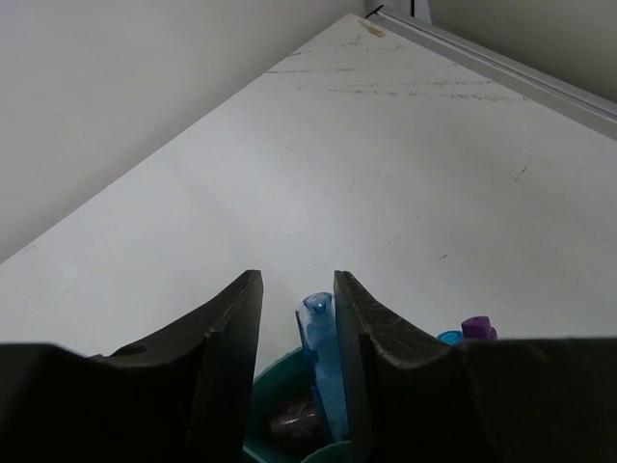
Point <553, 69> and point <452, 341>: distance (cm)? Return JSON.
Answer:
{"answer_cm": 36.1}
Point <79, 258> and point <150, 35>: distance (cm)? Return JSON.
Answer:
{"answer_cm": 23.5}
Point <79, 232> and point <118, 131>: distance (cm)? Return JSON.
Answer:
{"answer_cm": 11.7}
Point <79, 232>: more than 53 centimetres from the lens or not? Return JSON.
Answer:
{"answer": false}
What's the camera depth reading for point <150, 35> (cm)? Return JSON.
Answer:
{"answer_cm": 37.2}
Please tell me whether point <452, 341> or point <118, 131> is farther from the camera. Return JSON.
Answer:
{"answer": "point <118, 131>"}
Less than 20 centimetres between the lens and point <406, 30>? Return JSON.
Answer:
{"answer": false}
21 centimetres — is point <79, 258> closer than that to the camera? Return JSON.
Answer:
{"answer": false}
